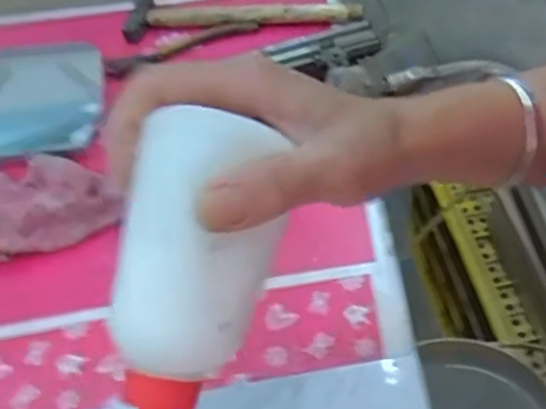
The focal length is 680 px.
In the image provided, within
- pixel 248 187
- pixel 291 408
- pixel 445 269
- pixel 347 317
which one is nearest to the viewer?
pixel 248 187

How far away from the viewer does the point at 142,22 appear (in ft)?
2.446

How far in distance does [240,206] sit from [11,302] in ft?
1.107

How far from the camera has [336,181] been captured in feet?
0.889

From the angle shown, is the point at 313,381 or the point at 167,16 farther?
the point at 167,16

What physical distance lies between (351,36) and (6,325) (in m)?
0.385

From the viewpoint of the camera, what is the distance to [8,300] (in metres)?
0.539

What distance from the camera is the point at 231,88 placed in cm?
28.2

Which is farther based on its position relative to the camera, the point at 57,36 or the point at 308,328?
the point at 57,36

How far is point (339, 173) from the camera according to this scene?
0.892ft

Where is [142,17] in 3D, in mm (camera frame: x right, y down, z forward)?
(-132, -195, 749)

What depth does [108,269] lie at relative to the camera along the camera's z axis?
54.1 cm

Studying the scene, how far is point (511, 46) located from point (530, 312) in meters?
1.297

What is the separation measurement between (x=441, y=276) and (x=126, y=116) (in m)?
0.923

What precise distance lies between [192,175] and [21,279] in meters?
0.341

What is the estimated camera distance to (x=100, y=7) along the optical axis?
2.650 ft

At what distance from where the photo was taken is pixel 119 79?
0.721 m

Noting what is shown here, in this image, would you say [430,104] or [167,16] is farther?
[167,16]

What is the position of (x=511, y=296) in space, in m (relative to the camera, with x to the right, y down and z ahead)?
(0.329, 0.128, 0.889)

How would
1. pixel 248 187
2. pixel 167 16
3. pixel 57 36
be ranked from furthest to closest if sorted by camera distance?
pixel 57 36 → pixel 167 16 → pixel 248 187

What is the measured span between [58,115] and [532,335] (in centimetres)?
61.7

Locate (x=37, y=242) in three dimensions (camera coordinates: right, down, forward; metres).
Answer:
(-0.177, 0.030, 0.563)

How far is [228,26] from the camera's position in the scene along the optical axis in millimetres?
730
